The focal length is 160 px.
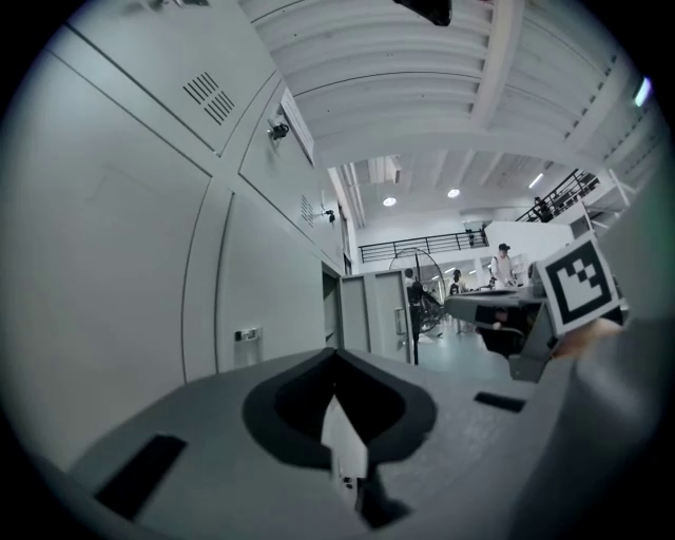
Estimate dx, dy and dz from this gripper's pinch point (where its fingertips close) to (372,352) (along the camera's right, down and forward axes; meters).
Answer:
(0.129, 0.256, 0.436)

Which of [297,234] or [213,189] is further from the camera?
[297,234]

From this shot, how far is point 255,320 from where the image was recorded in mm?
150

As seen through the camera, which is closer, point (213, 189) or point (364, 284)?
point (213, 189)

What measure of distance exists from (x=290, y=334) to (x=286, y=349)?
0.073 ft

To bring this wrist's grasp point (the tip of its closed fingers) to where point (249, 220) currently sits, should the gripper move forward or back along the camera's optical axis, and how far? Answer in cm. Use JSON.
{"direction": "forward", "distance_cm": 5.6}

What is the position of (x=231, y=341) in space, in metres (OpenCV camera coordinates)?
(-0.090, 0.061, 0.116)

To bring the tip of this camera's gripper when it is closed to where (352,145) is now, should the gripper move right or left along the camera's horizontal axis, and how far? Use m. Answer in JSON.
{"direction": "right", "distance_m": 0.164}

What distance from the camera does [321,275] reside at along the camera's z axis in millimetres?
385

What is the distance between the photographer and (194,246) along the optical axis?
0.11 metres

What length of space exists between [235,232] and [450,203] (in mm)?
6606

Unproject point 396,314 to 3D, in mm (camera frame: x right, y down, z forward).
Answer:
(223, 167, 558)

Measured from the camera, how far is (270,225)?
0.20 metres

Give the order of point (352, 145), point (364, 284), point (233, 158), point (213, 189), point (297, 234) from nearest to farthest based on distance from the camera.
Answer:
point (213, 189) → point (233, 158) → point (297, 234) → point (364, 284) → point (352, 145)

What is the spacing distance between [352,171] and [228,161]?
484.2cm

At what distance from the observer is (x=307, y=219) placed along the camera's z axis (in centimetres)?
35.6

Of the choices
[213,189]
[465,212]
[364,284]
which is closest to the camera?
[213,189]

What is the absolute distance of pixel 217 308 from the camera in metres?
0.12

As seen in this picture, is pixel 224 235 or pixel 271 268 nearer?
pixel 224 235

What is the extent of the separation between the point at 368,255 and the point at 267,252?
628.5cm

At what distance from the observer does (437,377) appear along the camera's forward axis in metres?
0.06

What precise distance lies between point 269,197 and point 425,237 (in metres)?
6.29

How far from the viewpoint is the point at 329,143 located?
1.37 m

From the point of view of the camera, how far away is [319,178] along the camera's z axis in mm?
496

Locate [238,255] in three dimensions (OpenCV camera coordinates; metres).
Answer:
(-0.098, -0.014, 0.146)

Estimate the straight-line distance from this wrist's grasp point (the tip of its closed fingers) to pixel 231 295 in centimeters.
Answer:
11.0

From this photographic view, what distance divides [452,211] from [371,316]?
6632mm
